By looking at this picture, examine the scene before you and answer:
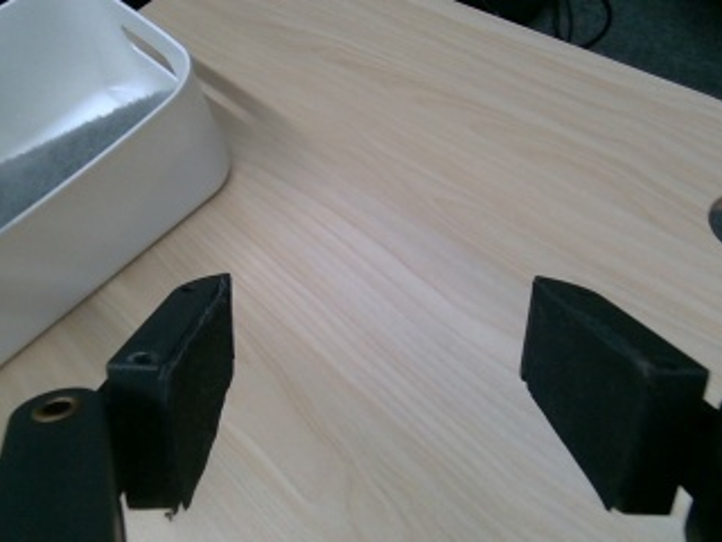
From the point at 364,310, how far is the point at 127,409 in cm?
23.6

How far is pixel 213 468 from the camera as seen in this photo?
0.262 metres

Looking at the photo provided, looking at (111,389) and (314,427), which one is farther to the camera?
(314,427)

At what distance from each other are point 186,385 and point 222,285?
25 mm

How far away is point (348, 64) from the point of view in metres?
0.412

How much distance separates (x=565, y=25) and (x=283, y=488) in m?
1.527

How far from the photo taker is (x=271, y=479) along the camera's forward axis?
0.257 m

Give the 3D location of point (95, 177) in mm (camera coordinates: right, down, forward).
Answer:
(-147, -52, 261)

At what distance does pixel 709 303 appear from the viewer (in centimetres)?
27.8

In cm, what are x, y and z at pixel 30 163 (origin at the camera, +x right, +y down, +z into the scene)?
(-21.1, -6.8, 29.8)

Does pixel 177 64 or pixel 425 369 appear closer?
pixel 425 369

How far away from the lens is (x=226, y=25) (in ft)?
1.515

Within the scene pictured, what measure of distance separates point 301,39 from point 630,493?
444 millimetres

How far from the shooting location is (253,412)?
0.276 meters

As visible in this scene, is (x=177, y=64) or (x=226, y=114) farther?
(x=226, y=114)

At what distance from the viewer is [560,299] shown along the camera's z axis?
0.296 ft

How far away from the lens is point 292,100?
1.307 ft
